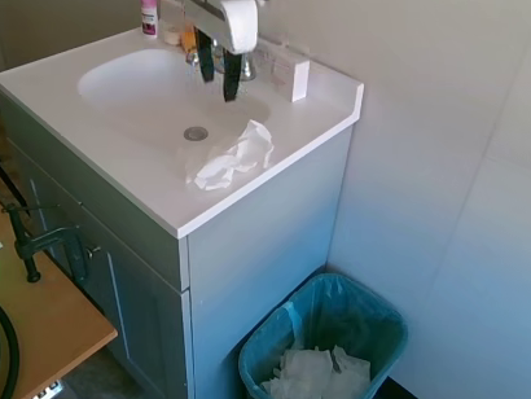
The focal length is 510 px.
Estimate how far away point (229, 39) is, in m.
0.71
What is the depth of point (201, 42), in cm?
83.4
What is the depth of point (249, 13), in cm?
69.7
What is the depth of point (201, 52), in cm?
84.5
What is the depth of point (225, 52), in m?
0.75
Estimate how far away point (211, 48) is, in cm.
84.8
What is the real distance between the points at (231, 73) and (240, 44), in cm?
7.6
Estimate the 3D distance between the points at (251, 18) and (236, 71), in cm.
10.2
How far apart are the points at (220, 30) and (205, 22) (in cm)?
5.8
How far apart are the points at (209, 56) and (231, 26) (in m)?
0.17
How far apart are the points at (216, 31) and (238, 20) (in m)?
0.06
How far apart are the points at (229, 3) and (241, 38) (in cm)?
5.0
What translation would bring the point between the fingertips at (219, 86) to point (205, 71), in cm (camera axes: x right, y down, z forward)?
-2.5, -2.6, 2.3
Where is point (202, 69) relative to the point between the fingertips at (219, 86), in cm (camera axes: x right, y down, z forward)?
-3.0, -3.0, 1.9
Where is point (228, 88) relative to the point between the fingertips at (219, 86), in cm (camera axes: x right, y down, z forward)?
1.7, 0.9, -4.9
